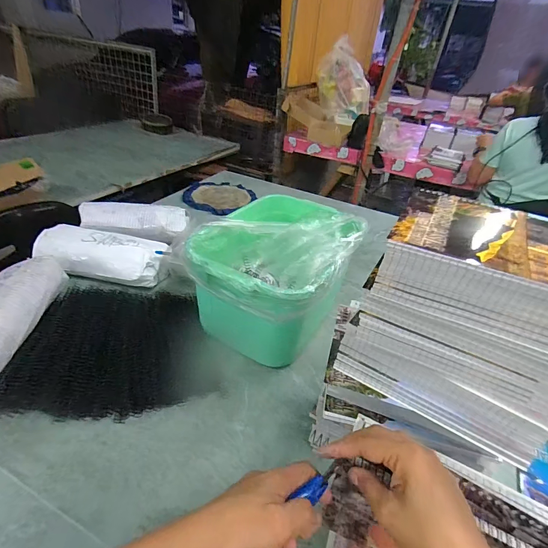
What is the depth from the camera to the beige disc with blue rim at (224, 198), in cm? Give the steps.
Edges: (181, 197), (257, 198)
Real size across the view ≈ 26.3 cm
Size in pixels = √((257 - 181)² + (198 - 197)²) = 76 px
Focal length ≈ 340 px
Depth = focal length × real size / size in pixels = 340 × 26.3 / 76 = 117.7 cm
